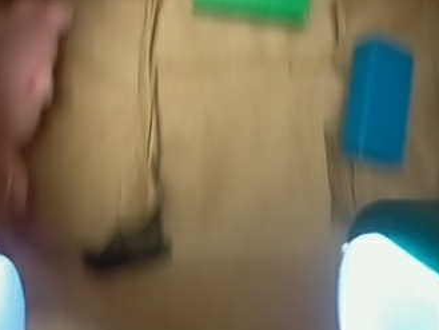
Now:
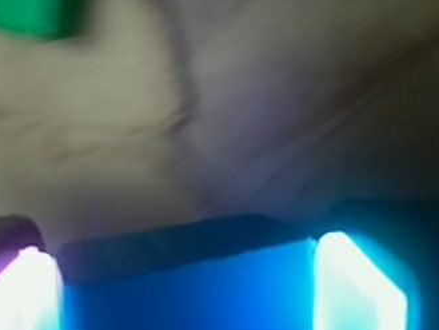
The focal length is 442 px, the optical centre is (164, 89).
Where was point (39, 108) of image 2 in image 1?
[281, 52]
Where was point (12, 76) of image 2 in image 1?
[270, 41]
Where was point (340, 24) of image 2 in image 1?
[387, 11]
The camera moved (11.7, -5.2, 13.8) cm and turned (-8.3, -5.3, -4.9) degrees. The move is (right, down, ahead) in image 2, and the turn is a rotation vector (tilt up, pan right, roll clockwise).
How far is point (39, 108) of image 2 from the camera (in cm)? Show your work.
In image 1: (281, 52)
Lens distortion: small
Corrected for the turn = (281, 52) rotated by (8.3, 5.3, 4.9) degrees = (335, -3)
Shift in x = 335 - 39 = 296 px
Pixels from centre = 335 - 164 = 171 px
Depth = (focal length · move right - pixels from centre · move ahead) / shift = (442 · 11.7 - 171 · 13.8) / 296 = (5171.4 - 2359.8) / 296 = 2811.6 / 296 = 9.5 cm
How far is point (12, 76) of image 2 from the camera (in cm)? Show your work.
In image 1: (270, 41)
Lens distortion: small
Corrected for the turn = (270, 41) rotated by (8.3, 5.3, 4.9) degrees = (325, -16)
Shift in x = 325 - 12 = 313 px
Pixels from centre = 325 - 164 = 161 px
Depth = (focal length · move right - pixels from centre · move ahead) / shift = (442 · 11.7 - 161 · 13.8) / 313 = (5171.4 - 2221.8) / 313 = 2949.6 / 313 = 9.4 cm
